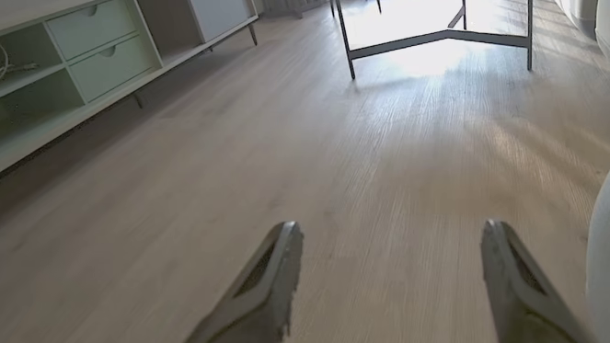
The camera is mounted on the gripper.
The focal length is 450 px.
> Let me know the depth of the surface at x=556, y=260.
2.4 feet or so.
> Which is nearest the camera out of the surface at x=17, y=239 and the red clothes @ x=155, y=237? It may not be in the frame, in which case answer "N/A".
N/A
